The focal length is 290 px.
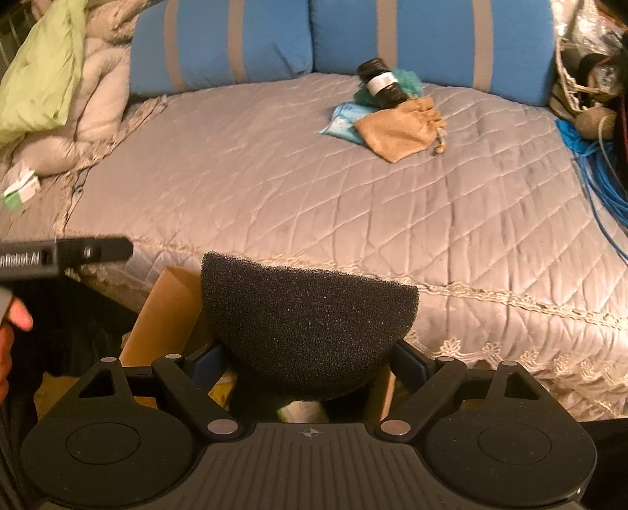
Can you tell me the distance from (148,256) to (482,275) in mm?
427

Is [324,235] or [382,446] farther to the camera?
[324,235]

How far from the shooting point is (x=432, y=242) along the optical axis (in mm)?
286

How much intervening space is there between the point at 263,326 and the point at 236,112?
557 mm

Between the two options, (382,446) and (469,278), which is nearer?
(382,446)

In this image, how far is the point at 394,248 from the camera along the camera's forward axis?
294 millimetres

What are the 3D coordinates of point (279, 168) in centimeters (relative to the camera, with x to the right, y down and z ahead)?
(-4.4, -14.4, 39.0)

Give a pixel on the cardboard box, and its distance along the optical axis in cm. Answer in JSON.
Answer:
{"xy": [169, 314], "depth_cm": 30.3}

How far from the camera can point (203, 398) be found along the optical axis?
7.3 cm

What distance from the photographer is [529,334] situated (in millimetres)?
239

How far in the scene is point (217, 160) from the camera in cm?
42.7

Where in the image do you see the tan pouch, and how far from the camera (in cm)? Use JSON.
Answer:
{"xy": [400, 130], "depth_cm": 36.7}

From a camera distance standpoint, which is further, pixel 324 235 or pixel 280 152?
pixel 280 152

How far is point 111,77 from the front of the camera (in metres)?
0.560

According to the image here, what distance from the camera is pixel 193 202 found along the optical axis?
0.378 metres

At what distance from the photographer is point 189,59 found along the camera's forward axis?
1.932ft

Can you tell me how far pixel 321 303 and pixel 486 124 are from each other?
0.472 metres

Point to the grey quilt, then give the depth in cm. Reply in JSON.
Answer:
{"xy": [275, 165], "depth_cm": 39.5}

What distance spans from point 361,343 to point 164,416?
8.9cm

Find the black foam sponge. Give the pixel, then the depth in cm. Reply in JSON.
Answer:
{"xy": [310, 326], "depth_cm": 12.8}

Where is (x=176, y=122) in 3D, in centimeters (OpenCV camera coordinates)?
(-31.7, -35.1, 57.8)
